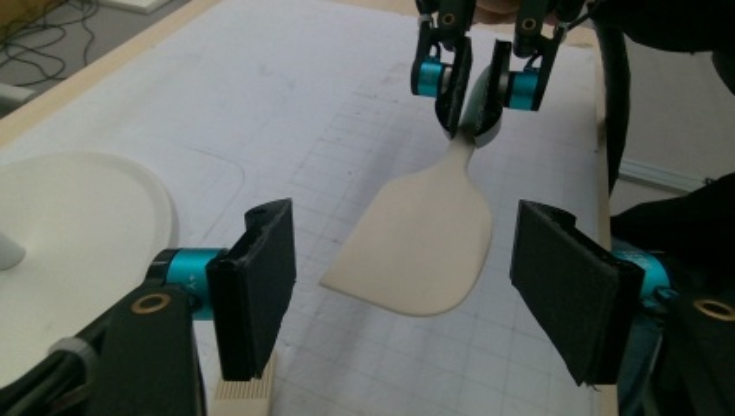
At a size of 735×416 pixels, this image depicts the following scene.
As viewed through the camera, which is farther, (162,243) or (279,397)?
(162,243)

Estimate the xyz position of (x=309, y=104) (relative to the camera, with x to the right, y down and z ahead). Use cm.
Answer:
(-5.9, -10.3, 37.9)

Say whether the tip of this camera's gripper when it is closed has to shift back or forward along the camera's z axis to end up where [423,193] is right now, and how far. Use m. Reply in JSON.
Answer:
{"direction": "forward", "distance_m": 0.018}

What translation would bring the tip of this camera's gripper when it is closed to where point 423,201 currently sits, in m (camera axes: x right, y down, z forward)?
(0.009, -0.009, 0.014)

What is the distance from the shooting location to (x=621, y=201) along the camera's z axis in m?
1.173

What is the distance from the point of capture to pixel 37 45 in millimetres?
1704

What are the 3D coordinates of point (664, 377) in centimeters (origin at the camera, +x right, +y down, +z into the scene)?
(4.9, 2.8, 6.2)

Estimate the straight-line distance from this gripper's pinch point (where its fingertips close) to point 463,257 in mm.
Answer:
20

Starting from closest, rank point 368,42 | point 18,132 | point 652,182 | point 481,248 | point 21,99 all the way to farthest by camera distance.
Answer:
1. point 481,248
2. point 18,132
3. point 368,42
4. point 652,182
5. point 21,99

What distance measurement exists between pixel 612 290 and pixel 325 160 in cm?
28.0

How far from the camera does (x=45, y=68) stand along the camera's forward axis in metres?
1.590

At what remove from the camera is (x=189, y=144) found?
1.115ft

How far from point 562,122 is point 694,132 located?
4.689 feet

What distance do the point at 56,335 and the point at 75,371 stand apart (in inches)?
8.52

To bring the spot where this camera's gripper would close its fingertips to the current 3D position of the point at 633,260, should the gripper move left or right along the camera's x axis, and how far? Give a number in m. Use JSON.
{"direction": "right", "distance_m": 0.045}

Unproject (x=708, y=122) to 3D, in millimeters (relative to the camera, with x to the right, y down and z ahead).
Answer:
(1275, -318, 1398)

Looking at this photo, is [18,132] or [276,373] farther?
[18,132]

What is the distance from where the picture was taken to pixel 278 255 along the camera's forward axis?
89 mm

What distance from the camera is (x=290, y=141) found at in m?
0.343

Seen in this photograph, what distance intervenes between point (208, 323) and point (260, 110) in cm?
21.8

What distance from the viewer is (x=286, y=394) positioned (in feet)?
0.690

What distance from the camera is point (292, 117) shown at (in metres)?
0.366

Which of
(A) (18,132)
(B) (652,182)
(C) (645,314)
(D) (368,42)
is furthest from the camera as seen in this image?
(B) (652,182)

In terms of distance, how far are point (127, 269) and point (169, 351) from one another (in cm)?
23.4

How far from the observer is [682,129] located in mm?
1375

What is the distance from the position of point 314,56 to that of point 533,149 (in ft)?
0.867
